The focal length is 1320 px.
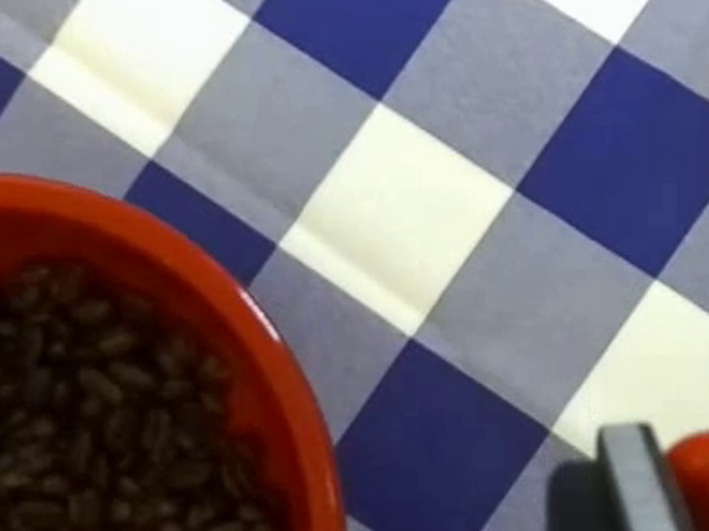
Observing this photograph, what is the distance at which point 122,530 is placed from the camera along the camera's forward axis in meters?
0.315

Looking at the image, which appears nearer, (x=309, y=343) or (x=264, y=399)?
(x=264, y=399)

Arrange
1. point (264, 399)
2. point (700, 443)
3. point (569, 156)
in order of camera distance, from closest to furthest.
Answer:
point (700, 443) < point (264, 399) < point (569, 156)

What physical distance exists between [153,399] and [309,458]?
60mm

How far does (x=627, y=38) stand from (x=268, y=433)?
0.130m

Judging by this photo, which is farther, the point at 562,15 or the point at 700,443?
the point at 562,15

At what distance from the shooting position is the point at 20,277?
0.313 m

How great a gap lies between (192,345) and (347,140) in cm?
6.7

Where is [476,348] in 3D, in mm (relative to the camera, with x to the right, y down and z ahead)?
(30, 20, 316)

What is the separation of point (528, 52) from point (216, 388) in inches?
4.43

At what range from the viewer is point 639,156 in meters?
0.317

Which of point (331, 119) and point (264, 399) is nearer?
point (264, 399)

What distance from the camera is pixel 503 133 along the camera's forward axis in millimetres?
326

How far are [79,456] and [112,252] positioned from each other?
0.166 ft

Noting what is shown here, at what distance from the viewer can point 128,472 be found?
31.4cm

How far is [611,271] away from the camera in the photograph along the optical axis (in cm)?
31.3

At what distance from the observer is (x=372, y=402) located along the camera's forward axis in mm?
319

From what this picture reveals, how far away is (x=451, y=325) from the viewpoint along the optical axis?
31.9 centimetres

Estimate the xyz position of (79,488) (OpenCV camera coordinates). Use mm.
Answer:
(-64, 53, 312)

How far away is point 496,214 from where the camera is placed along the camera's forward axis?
0.322m

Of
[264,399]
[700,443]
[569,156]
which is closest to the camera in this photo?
[700,443]

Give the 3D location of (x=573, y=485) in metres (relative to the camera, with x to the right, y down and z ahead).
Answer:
(0.027, 0.027, 0.158)

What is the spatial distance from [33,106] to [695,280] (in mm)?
175
